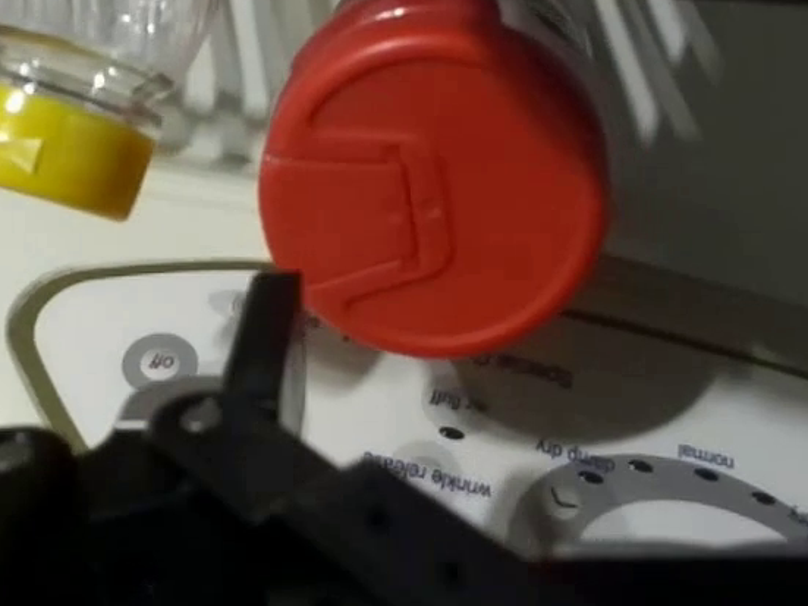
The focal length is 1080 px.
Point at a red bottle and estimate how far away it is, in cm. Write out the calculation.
Location: (437, 178)
Opposite edges: (262, 162), (608, 177)
Size in the image = √((608 − 262)² + (177 − 162)²) = 346 px
Physical size ≈ 6.2 cm
Distance = focal length × physical size / size in the image = 1080 × 6.2 / 346 = 19.4 cm
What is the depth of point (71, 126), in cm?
17.3
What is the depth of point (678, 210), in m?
0.320
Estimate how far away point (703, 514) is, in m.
0.263
